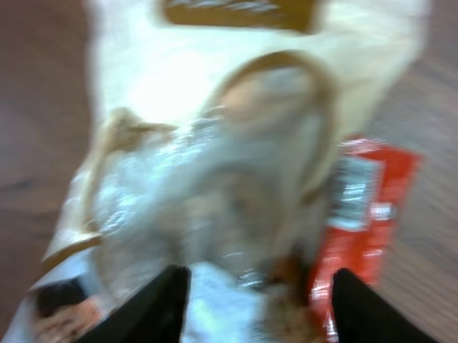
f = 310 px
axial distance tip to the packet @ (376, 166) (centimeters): 6
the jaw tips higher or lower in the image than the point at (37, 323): higher
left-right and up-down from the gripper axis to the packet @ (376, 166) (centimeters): right 5, up 1
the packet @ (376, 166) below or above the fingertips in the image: above
